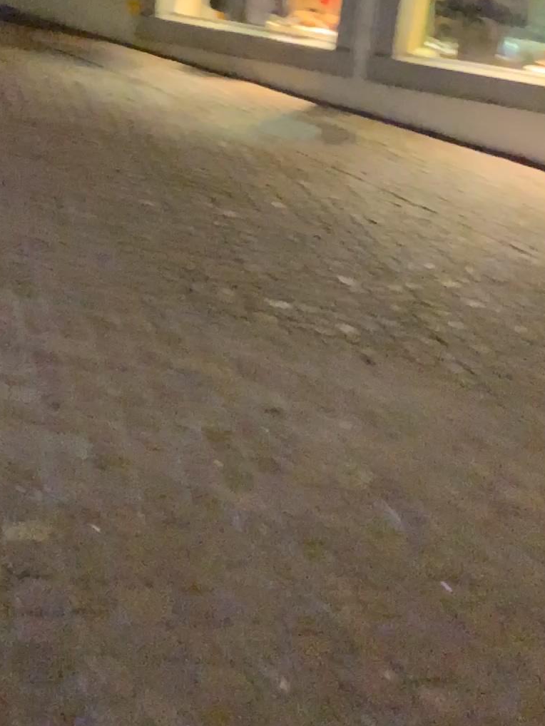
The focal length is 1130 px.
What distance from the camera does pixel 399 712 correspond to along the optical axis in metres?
2.13

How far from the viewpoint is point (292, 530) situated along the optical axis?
264 cm

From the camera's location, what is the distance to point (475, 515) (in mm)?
2944

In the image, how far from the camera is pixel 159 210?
4847 mm

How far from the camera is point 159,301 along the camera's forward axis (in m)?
3.82

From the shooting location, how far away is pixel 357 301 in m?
4.35

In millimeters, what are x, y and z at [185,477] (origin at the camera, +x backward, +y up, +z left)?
(-2750, -276, 209)

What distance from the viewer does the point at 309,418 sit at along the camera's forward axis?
3.24 metres

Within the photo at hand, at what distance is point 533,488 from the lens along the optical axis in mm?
3190

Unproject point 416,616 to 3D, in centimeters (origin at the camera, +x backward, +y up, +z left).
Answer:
(-243, -53, -30)

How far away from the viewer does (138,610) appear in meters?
2.20
